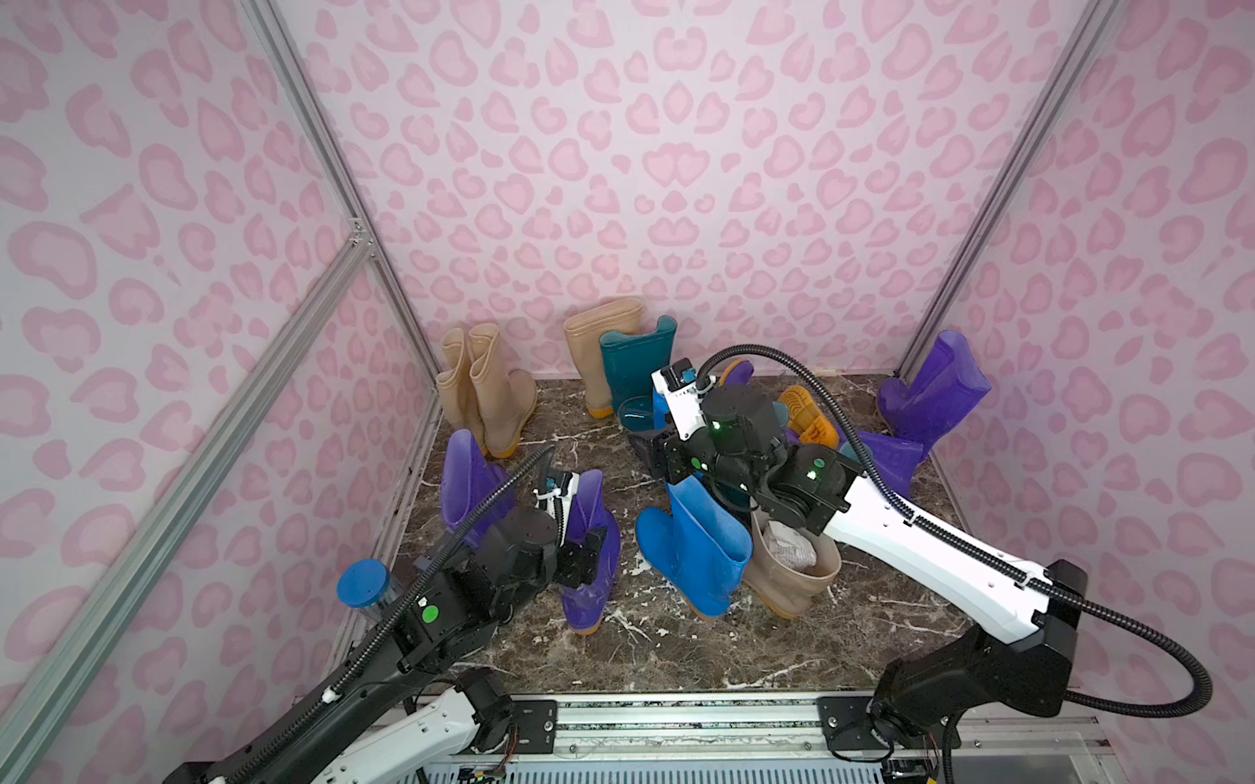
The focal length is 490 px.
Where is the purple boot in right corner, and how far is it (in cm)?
(918, 408), 100.3 cm
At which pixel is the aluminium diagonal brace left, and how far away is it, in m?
(280, 354), 0.723 m
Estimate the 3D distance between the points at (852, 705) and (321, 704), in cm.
72.4
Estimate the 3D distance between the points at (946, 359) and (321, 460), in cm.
114.2
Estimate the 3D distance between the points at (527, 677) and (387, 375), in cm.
69.1
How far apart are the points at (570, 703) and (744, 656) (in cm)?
29.3
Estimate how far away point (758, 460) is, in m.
0.498
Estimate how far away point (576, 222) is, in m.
0.970
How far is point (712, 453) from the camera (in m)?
0.566
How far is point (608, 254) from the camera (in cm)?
102.5
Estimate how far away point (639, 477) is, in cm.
104.4
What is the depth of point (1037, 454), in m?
0.872
